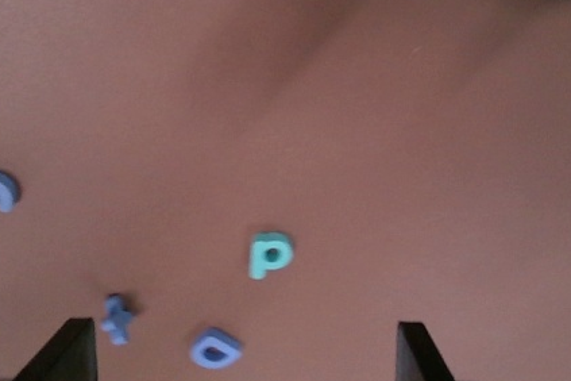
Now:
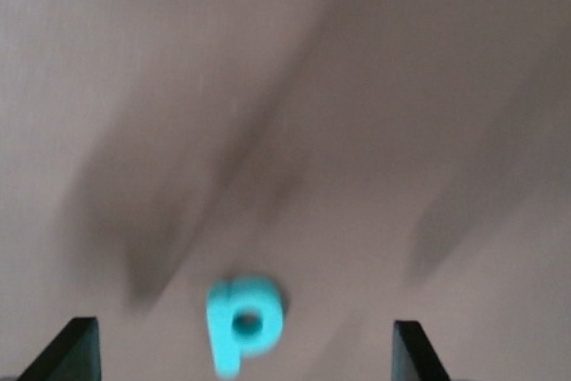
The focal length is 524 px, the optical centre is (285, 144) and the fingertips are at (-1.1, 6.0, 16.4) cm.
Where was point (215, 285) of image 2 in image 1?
[258, 234]
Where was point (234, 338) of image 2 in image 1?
[264, 260]
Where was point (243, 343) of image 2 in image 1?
[268, 263]
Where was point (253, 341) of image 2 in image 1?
[274, 263]
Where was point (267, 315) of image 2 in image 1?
[284, 251]
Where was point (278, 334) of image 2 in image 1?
[288, 261]
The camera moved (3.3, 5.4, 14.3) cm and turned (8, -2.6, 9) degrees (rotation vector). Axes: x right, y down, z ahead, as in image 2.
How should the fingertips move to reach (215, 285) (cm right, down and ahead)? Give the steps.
Same point in image 1: (258, 234)
Lens distortion: small
Without the rotation = (258, 234) rotated by (-8, 2.6, -9) degrees = (302, 313)
Parallax in x = 302 - 215 = 87 px
Pixels from centre = 302 - 285 = 17 px
Depth = (focal length * move right - pixels from centre * move ahead) / parallax = (524 * 3.3 - 17 * 14.3) / 87 = (1729.2 - 243.1) / 87 = 1486.1 / 87 = 17.1 cm
Right of the camera = (x - centre x) * depth / focal length = (215 - 285) * 17.1 / 524 = -2.3 cm
Down from the camera = (y - centre y) * depth / focal length = (285 - 144) * 17.1 / 524 = 4.6 cm
Offset = (right, down, depth) - fingertips = (-2.3, 4.6, 17.1) - (-1.1, 6.0, 16.4) = (-1.2, -1.4, 0.7) cm
Would closing now pinch that exact spot? maybe
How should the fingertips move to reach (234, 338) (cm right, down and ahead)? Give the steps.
Same point in image 1: (264, 260)
Lens distortion: small
Without the rotation = (264, 260) rotated by (-8, 2.6, -9) degrees = (312, 340)
Parallax in x = 312 - 234 = 78 px
Pixels from centre = 312 - 285 = 27 px
Depth = (focal length * move right - pixels from centre * move ahead) / parallax = (524 * 3.3 - 27 * 14.3) / 78 = (1729.2 - 386.1) / 78 = 1343.1 / 78 = 17.2 cm
Right of the camera = (x - centre x) * depth / focal length = (234 - 285) * 17.2 / 524 = -1.7 cm
Down from the camera = (y - centre y) * depth / focal length = (338 - 144) * 17.2 / 524 = 6.4 cm
Offset = (right, down, depth) - fingertips = (-1.7, 6.4, 17.2) - (-1.1, 6.0, 16.4) = (-0.6, 0.4, 0.8) cm
Would closing now pinch that exact spot? maybe
